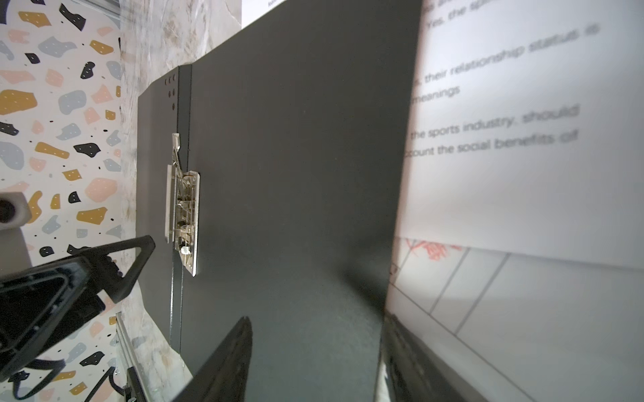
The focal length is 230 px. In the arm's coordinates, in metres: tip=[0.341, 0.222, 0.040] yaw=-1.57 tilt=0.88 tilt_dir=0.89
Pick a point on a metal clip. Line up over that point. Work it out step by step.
Metal clip: at (182, 185)
Spot straight below the gripper: (344, 310)
Offset right in the picture ≈ -0.194 m
Offset up in the picture ≈ 0.070 m
Picture right, in the arm's axes = (cos(yaw), sin(yaw)) = (cos(-1.57), sin(-1.57)) = (0.001, -1.000)
Picture up, in the arm's axes = (-sin(yaw), cos(yaw)) = (1.000, 0.001)
Move = offset right · picture right + offset up · picture up = -0.194 · (0.001, -1.000) + 0.070 · (1.000, 0.001) = (0.070, 0.194) m
Target = tip + move = (0.341, 0.222) + (0.070, 0.194) = (0.411, 0.416) m
Length of the move = √(0.070² + 0.194²) = 0.206 m
Lined up to begin with (within 0.02 m)? 0.206 ≥ 0.02, so no
